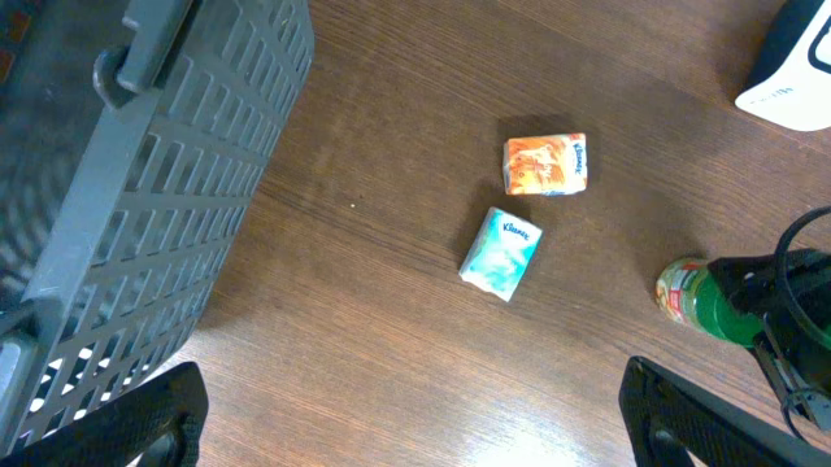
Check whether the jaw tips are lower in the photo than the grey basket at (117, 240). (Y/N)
Y
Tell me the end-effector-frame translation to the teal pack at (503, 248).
8.0 cm to the right / 11.2 cm down / 27.6 cm forward
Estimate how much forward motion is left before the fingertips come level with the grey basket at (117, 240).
10.3 cm
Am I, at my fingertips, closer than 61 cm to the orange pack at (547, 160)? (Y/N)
Y
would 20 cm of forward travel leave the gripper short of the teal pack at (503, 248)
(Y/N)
Y
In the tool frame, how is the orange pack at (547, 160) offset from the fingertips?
12.2 cm to the right / 3.9 cm down / 31.6 cm forward
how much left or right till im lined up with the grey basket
13.9 cm to the left
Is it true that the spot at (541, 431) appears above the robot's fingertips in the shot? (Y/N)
N
